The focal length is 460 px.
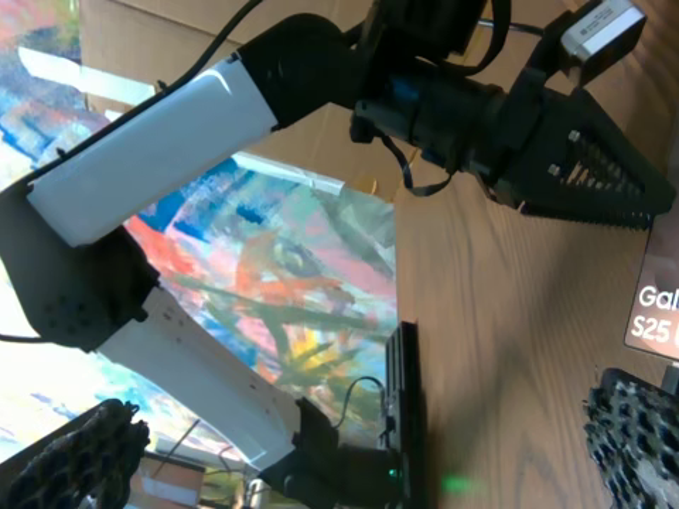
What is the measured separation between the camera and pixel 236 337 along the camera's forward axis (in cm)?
129.3

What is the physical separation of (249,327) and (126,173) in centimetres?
99.1

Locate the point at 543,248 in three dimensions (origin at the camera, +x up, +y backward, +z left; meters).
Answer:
(0.005, -0.389, -0.175)

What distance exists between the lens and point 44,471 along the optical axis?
6.9cm

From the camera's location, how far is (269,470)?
43.4 cm

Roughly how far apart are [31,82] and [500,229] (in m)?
0.865

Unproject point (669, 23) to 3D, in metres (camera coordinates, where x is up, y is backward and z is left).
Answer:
(0.163, -0.315, -0.232)

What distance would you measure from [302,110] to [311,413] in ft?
1.012

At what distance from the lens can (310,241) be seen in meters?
1.036

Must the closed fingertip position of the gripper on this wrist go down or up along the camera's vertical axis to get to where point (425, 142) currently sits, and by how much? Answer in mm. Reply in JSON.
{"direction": "up", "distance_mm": 107}

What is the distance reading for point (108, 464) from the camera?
0.085 m

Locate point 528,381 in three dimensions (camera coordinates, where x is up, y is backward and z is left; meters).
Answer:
(-0.101, -0.363, -0.151)

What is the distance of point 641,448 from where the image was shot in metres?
0.078

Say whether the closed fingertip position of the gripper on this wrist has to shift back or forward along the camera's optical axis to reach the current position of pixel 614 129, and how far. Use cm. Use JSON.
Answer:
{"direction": "forward", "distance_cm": 14.9}

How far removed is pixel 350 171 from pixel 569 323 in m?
0.613

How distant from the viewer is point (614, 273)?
304 mm

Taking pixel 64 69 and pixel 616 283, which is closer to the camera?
pixel 616 283

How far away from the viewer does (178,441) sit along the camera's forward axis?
168.9 centimetres

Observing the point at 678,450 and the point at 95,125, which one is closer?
the point at 678,450

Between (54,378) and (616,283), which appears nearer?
(616,283)

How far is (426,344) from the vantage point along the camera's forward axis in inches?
22.64

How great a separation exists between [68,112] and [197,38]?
1.077ft

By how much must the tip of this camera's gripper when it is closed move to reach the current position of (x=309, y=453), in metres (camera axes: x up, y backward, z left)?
(-0.156, -0.346, 0.030)

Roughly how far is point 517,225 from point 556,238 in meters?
0.069

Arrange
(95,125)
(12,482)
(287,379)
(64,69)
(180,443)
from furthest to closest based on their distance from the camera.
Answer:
(180,443) > (287,379) > (95,125) > (64,69) > (12,482)

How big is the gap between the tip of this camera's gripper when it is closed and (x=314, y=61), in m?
0.239

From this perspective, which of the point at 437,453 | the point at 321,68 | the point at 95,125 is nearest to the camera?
the point at 321,68
